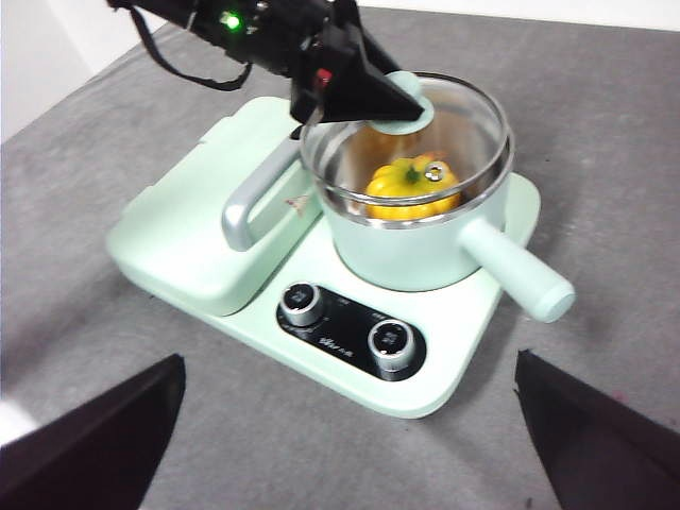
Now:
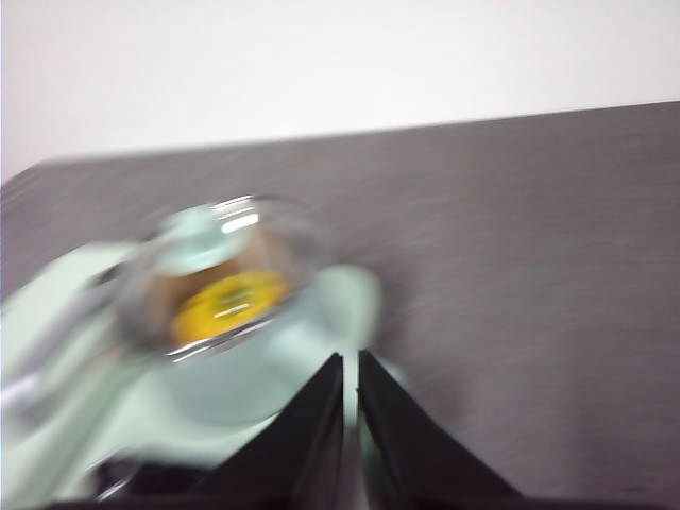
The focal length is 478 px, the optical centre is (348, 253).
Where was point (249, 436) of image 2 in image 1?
[404, 301]
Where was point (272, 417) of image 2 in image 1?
[426, 292]
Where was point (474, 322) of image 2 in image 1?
[631, 257]
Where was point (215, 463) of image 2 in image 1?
[374, 315]
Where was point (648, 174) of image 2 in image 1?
out of view
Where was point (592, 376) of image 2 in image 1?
out of view
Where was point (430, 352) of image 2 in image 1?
[578, 274]
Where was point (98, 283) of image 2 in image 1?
[296, 138]
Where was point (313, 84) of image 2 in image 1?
out of view
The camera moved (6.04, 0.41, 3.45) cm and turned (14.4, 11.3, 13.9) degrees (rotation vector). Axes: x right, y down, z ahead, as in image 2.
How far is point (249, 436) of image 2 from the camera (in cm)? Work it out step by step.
Same point in image 1: (404, 301)
Lens distortion: small
Without the rotation = (404, 301) rotated by (-14.4, -11.3, -13.9) degrees = (336, 422)
Shift in x = 336 - 249 = 87 px
Pixels from centre = 336 - 348 = -12 px
Depth = (focal length * move right - pixels from centre * move ahead) / shift = (478 * 6.04 - (-12) * 3.45) / 87 = (2887.12 - (-41.4)) / 87 = 2928.52 / 87 = 33.7 cm
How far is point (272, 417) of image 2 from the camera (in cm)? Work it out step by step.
Same point in image 1: (426, 292)
Lens distortion: small
Without the rotation = (426, 292) rotated by (-14.4, -11.3, -13.9) degrees = (355, 406)
Shift in x = 355 - 272 = 83 px
Pixels from centre = 355 - 348 = 7 px
Depth = (focal length * move right - pixels from centre * move ahead) / shift = (478 * 6.04 - 7 * 3.45) / 83 = (2887.12 - 24.15) / 83 = 2862.97 / 83 = 34.5 cm
